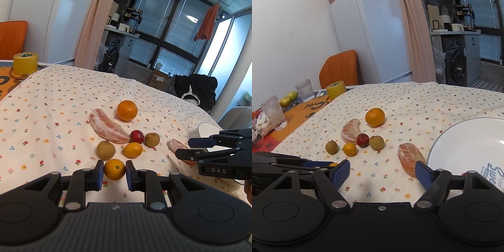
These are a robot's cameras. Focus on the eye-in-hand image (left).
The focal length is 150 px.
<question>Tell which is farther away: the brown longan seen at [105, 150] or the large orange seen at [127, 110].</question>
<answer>large orange</answer>
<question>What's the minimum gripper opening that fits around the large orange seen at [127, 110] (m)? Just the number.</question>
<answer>0.044</answer>
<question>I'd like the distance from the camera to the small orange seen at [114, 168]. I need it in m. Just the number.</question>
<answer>0.139</answer>
